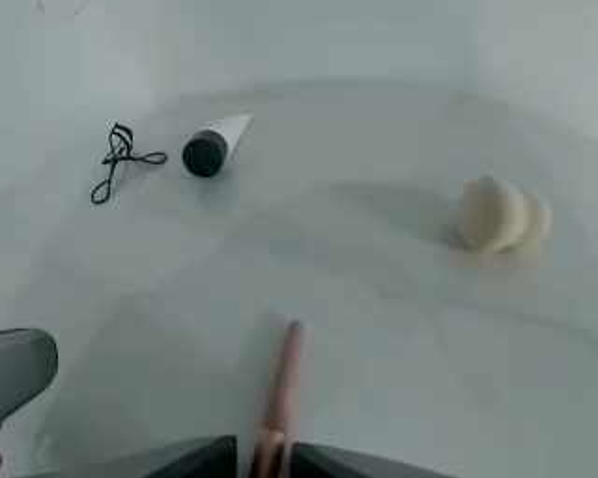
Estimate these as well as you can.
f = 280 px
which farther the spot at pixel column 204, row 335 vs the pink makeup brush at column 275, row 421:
spot at pixel column 204, row 335
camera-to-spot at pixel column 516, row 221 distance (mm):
130
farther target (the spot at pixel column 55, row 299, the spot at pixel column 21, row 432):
spot at pixel column 55, row 299
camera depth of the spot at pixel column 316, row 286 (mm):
143
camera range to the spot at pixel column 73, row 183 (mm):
265
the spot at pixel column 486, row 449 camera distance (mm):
83
